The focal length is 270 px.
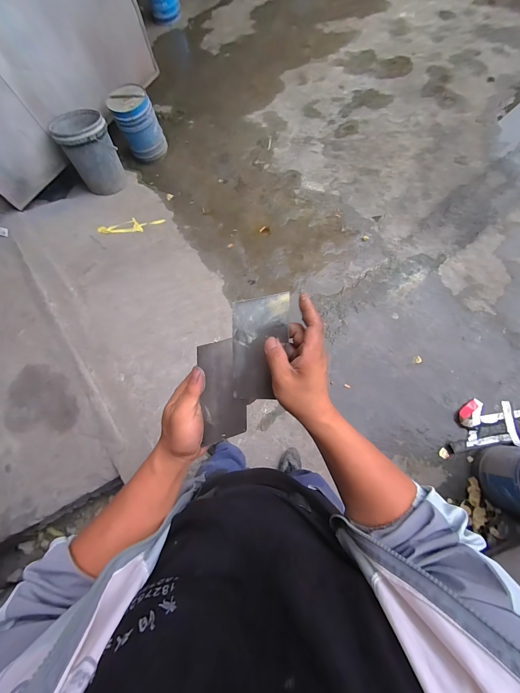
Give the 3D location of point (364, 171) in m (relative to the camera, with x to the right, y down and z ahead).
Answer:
(0.712, -1.194, 1.839)

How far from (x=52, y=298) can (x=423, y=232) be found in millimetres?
2240

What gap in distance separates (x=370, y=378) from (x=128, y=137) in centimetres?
223.0

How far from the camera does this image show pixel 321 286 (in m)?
1.598

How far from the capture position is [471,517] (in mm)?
1260

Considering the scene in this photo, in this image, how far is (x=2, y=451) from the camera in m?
1.304

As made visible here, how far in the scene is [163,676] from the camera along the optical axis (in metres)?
0.163

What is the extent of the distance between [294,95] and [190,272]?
1728 millimetres

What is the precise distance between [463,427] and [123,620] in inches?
63.12

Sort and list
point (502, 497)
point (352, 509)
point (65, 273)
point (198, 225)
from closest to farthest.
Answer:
1. point (352, 509)
2. point (502, 497)
3. point (65, 273)
4. point (198, 225)

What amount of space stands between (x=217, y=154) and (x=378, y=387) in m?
2.041

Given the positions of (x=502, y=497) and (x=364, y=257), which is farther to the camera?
(x=364, y=257)

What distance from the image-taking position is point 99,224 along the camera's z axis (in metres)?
1.779

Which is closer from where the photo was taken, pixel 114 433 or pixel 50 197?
pixel 114 433

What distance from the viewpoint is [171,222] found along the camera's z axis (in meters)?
1.835

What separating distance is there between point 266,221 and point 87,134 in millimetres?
1172

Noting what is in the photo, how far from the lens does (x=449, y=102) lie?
1938 mm

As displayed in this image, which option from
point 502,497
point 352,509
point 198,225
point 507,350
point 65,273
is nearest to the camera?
point 352,509

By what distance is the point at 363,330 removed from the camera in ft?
4.961

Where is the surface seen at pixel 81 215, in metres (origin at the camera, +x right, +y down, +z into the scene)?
(-1.200, -0.882, 1.810)

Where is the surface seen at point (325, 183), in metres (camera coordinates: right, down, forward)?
(0.445, -1.111, 1.828)

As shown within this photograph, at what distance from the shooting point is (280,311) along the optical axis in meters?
0.340

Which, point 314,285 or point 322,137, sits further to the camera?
point 322,137
